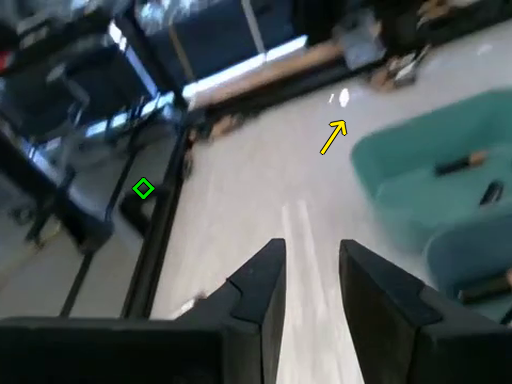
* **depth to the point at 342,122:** 17.7 in
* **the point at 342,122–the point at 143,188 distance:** 11.0 in
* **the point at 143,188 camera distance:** 18.5 in
